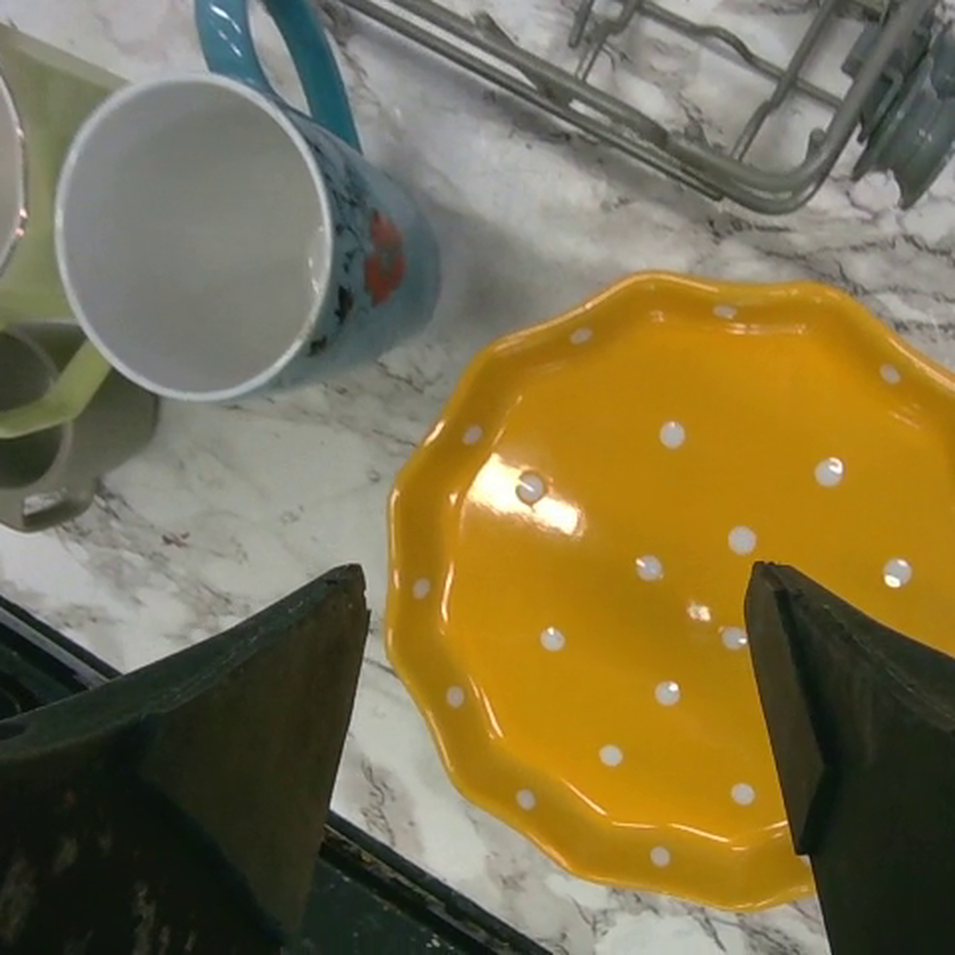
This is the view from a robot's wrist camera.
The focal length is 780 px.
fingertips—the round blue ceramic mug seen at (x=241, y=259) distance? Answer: 6.7 inches
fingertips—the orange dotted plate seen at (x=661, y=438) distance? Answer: 3.8 inches
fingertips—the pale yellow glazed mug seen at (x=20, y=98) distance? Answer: 7.3 inches
